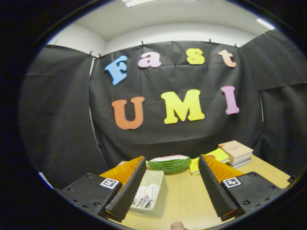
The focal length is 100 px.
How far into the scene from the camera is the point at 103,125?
92.0 cm

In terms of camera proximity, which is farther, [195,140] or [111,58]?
[111,58]

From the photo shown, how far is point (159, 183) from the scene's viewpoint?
0.323 m

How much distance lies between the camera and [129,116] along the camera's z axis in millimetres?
902

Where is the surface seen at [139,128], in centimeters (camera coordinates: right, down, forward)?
(-12.0, 12.7, 88.5)

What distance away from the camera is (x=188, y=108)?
0.823 meters

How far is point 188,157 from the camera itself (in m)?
0.622

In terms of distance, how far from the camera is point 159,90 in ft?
2.816

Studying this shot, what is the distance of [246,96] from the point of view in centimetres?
68.4

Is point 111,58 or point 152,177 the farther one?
point 111,58

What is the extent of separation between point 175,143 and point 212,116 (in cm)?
41.4

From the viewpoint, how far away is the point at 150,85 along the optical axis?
2.851 feet

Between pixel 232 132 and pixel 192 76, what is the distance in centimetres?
70.5

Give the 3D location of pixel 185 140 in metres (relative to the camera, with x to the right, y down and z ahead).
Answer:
(0.266, 0.245, 0.818)

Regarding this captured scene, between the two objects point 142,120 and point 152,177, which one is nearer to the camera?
point 152,177

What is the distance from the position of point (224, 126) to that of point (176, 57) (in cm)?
86.3

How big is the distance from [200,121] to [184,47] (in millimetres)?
869

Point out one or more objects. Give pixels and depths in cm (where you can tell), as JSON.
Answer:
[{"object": "storage box", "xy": [159, 200]}, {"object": "yellow booklet", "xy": [217, 155], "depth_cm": 55.1}, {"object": "table", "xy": [188, 198]}, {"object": "shoes", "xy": [146, 195]}]
